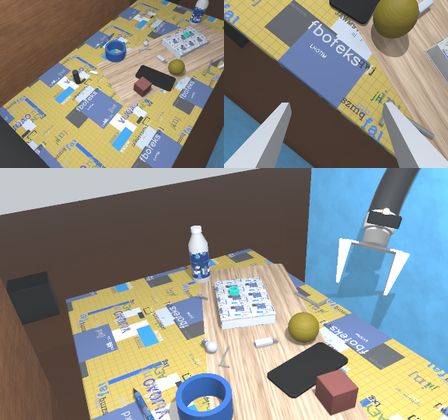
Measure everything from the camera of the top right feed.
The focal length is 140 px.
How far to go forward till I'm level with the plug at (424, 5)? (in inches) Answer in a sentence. The along-axis distance from the fingertips to the plug at (424, 5) works out to 7.3 in.
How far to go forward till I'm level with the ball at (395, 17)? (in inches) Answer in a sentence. The along-axis distance from the fingertips to the ball at (395, 17) works out to 4.0 in.
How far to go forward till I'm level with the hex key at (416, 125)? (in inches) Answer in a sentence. The along-axis distance from the fingertips to the hex key at (416, 125) works out to 1.5 in.
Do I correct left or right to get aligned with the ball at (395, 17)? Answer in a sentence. The lateral correction needed for the ball at (395, 17) is to the right.
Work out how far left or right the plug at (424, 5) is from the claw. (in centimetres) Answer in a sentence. The lateral shift required before the jaws line up with the plug at (424, 5) is 16.2 cm to the right.
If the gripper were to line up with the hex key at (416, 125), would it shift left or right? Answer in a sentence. To center on the hex key at (416, 125), the arm must translate right.
